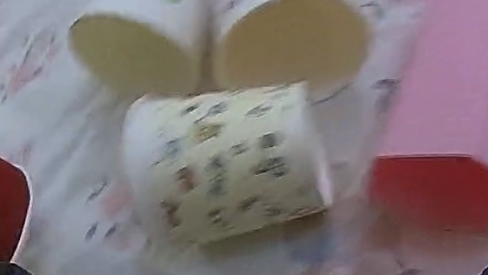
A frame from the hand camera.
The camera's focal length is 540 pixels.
**Which side of the frame, left or right, would you cut away to lose the cartoon cup @ x=216, y=165 while keeping the pink cup @ x=457, y=161?**
Left.

**Which way does the cartoon cup @ x=216, y=165 slide in the picture if it's pulled away from the pink cup @ x=457, y=161, left or right?**
Left.

